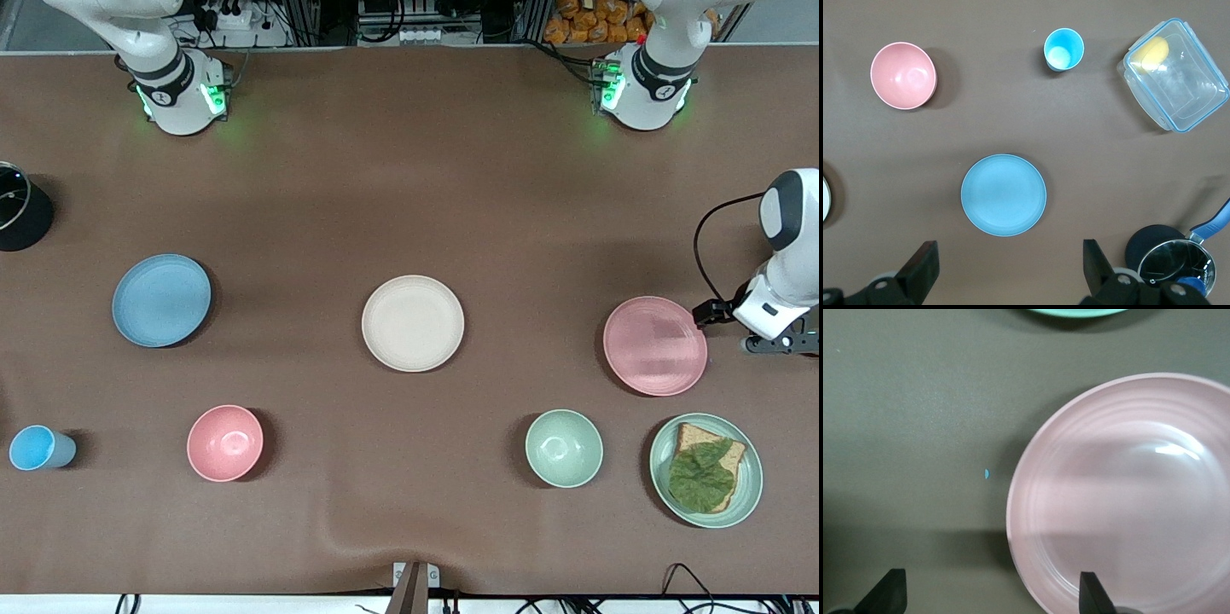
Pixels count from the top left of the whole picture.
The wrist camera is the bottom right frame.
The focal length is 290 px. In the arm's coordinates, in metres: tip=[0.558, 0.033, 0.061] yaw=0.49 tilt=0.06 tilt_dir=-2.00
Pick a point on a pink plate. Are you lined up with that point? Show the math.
Pink plate: at (1132, 503)
Going straight down, the gripper lands at: (1003, 543)
Error right in the picture ≈ 0.100 m
Error up in the picture ≈ 0.032 m
Picture right, in the arm's axes = (cos(yaw), sin(yaw)) = (cos(0.49), sin(0.49)) = (0.882, 0.471)
Picture up, in the arm's axes = (-sin(yaw), cos(yaw)) = (-0.471, 0.882)
Move = error right × picture right + error up × picture up = 0.100 × (0.882, 0.471) + 0.032 × (-0.471, 0.882) = (0.073, 0.075) m
Target = tip + move = (0.558, 0.033) + (0.073, 0.075) = (0.631, 0.108) m
Distance to move = √(0.073² + 0.075²) = 0.105 m
Lined up (within 0.02 m)? 0.105 ≥ 0.02, so no
